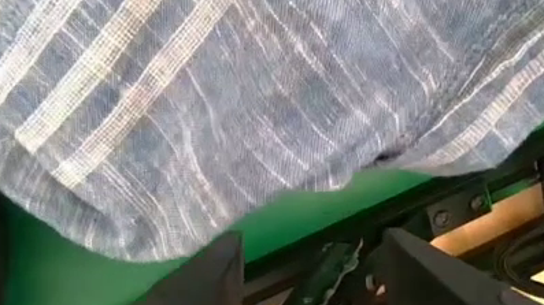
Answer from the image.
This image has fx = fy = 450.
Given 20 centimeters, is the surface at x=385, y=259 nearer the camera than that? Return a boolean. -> True
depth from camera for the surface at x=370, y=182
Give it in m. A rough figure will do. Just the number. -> 0.23
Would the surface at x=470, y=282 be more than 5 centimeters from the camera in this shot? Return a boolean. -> True
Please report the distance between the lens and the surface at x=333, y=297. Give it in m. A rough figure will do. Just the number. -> 0.18
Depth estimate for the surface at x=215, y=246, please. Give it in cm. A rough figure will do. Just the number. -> 9
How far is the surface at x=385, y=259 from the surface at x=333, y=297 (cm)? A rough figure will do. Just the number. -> 8
